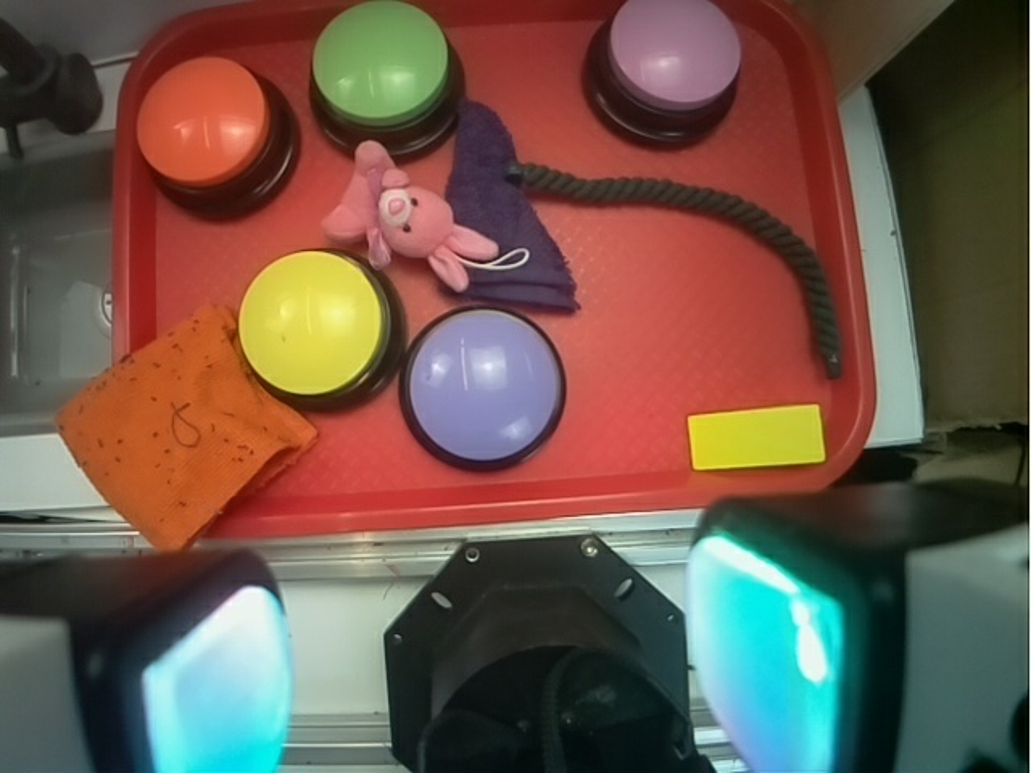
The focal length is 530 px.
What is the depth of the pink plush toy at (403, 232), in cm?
27.0
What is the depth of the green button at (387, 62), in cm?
27.3
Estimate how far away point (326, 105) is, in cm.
27.1
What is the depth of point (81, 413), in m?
0.259
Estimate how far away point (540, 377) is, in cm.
25.5
